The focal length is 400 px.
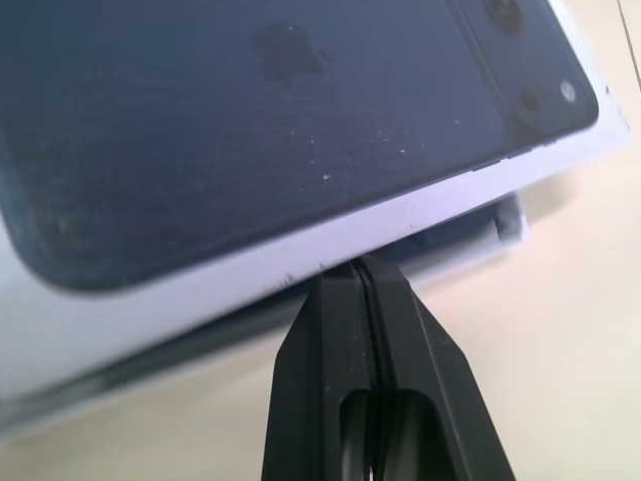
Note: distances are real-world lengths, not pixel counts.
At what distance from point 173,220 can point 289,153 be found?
28 mm

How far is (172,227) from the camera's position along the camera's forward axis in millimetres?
76

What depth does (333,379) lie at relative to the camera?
0.192 ft

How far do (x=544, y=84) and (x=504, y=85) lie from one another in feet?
0.06

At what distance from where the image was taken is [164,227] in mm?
76

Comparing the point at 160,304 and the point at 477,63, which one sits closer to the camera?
the point at 160,304

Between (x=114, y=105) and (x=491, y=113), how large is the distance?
97 millimetres

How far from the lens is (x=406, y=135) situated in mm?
100

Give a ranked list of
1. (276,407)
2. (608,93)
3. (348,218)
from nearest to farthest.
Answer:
(276,407) → (348,218) → (608,93)

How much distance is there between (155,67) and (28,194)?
1.36 inches

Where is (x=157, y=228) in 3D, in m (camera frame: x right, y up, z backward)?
(-0.031, 0.002, -0.075)

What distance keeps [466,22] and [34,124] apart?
11.5 centimetres

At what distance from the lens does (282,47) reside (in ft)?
0.30

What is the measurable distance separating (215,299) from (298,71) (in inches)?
2.15

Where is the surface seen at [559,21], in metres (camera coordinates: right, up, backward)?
(0.081, 0.074, -0.136)

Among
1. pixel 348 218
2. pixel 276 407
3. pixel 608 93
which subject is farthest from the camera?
pixel 608 93

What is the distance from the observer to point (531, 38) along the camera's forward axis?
0.420 feet

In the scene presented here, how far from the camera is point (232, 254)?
80 mm

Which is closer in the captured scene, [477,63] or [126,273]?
[126,273]

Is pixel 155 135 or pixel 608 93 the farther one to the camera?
pixel 608 93

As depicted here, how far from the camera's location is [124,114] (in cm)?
7.7

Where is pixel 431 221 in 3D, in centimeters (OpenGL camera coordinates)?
(2.7, 0.5, -9.9)

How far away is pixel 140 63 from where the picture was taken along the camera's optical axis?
0.08 metres
